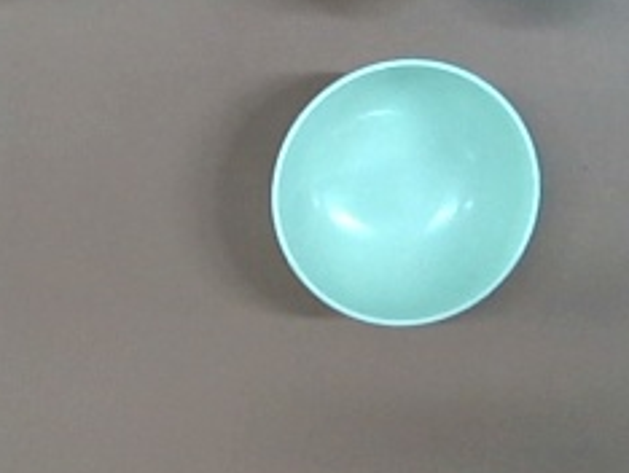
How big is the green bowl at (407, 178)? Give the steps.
Physical span ≈ 13.5 cm
Edge pixels: (272, 192), (538, 192)
Apparent span = 538 - 272 = 266 px
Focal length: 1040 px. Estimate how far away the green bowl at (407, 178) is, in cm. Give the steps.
Distance from the camera = focal length · physical span / apparent span = 1040 · 13.5 / 266 = 52.8 cm
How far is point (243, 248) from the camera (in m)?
0.579
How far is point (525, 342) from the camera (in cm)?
59.5
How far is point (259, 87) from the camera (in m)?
0.562
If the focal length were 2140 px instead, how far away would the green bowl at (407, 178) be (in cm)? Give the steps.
Distance from the camera = focal length · physical span / apparent span = 2140 · 13.5 / 266 = 108.6 cm
